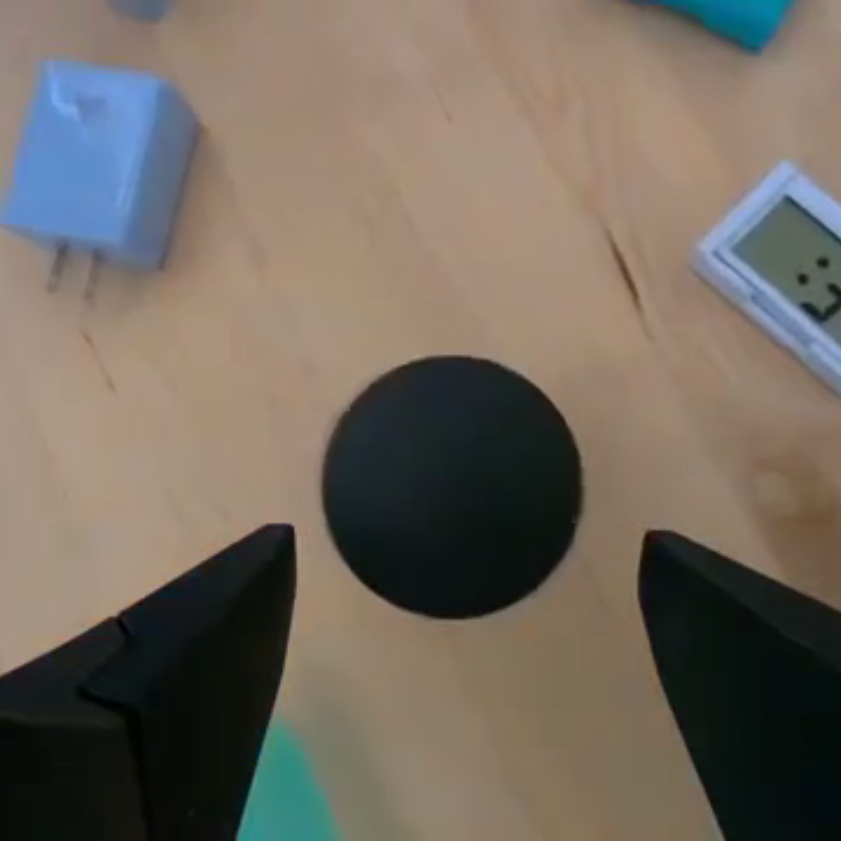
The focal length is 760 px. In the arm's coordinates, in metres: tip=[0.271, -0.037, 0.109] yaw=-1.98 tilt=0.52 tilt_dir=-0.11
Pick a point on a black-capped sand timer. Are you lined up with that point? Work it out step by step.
Black-capped sand timer: pixel (452, 489)
Going straight down, the gripper lands at: (464, 559)
Error right in the image ≈ 0.000 m
Error up in the image ≈ 0.009 m
Image right, in the arm's axes = (cos(yaw), sin(yaw)) = (cos(-1.98), sin(-1.98)) = (-0.398, -0.917)
Image up, in the arm's axes = (-sin(yaw), cos(yaw)) = (0.917, -0.398)
Move = error right * image right + error up * image up = 0.000 * (-0.398, -0.917) + 0.009 * (0.917, -0.398) = (0.008, -0.004) m
Goal = tip + move = (0.271, -0.037) + (0.008, -0.004) = (0.279, -0.041) m
Distance to move = sqrt(0.008^2 + (-0.004)^2) = 0.009 m
Lined up (within 0.02 m)? 0.009 < 0.02, so yes
